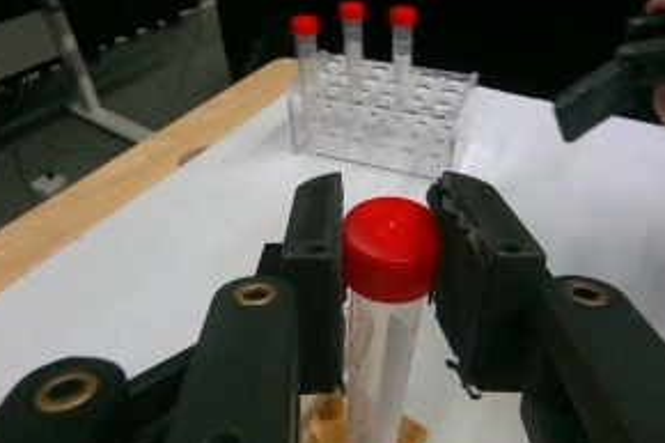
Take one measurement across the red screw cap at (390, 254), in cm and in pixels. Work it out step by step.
Actual size ~ 1.9 cm
Edges: (390, 198), (390, 301)
Size in the image = 301 - 198 = 103 px
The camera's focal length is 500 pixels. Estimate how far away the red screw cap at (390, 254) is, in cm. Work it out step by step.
Distance from the camera = focal length * actual size / size in the image = 500 * 1.9 / 103 = 9.2 cm
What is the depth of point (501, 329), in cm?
7.6
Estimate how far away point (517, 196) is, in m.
0.426
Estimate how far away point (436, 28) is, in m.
1.052
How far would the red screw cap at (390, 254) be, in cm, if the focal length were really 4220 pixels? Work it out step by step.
Distance from the camera = focal length * actual size / size in the image = 4220 * 1.9 / 103 = 77.8 cm
